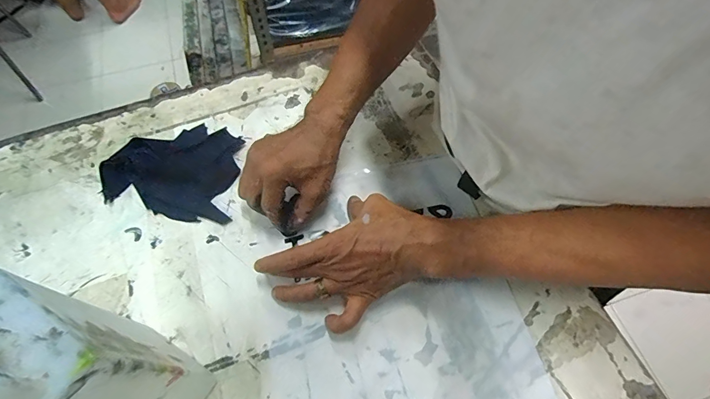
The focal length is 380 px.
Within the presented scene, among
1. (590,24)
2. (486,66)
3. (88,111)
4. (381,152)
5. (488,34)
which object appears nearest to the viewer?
(590,24)

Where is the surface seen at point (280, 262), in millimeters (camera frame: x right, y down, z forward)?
(-72, 60, 365)

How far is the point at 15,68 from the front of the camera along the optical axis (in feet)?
4.86

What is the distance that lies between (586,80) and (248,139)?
1.265ft

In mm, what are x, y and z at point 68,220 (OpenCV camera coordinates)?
(-326, 24, 436)

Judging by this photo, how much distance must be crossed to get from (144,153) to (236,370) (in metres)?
0.26

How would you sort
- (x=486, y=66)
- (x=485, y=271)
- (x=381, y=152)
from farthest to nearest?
1. (x=381, y=152)
2. (x=485, y=271)
3. (x=486, y=66)

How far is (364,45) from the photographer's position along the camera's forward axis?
0.39 meters

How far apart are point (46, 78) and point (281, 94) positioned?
1.49 m

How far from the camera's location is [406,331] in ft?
1.23

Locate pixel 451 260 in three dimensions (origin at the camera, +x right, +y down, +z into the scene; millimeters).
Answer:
(83, 52, 326)

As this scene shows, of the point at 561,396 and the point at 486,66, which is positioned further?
the point at 561,396

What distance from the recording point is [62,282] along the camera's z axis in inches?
15.79

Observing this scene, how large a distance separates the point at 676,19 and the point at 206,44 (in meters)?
1.10

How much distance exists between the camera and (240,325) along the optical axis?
1.252ft

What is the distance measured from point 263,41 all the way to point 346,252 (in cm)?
88.8

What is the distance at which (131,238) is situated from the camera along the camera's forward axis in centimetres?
42.6

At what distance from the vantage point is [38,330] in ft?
0.65

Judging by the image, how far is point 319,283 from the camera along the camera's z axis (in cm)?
36.5

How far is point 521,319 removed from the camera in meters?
0.38

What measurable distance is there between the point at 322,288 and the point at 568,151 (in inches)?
9.32

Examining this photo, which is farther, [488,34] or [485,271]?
[485,271]

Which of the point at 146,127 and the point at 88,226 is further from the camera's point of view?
the point at 146,127
